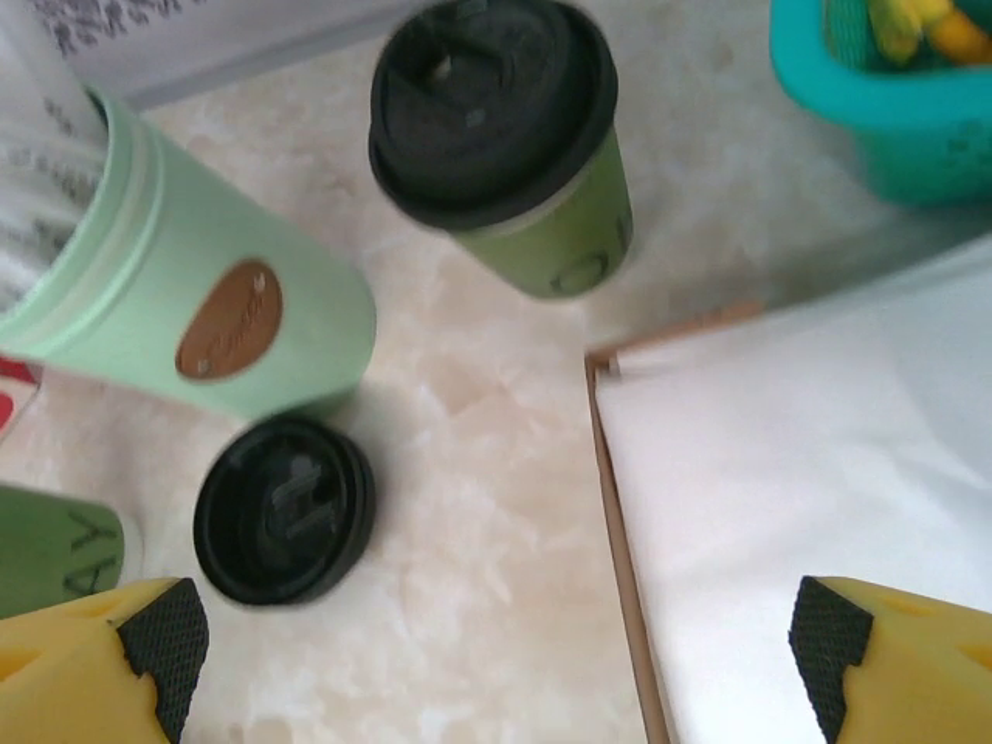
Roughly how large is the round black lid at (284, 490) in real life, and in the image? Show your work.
Physical span ≈ 8.5 cm
Edge pixels: (284, 417), (284, 602)
Span in pixels = 602 - 417 = 185 px
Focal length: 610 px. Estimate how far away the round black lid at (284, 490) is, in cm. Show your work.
Depth = focal length · physical span / span in pixels = 610 · 8.5 / 185 = 28.0 cm
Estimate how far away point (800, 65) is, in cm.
16.8
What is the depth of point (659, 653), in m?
0.189
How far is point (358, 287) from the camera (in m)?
0.331
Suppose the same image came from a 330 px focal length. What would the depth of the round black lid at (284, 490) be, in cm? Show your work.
Depth = focal length · physical span / span in pixels = 330 · 8.5 / 185 = 15.2 cm
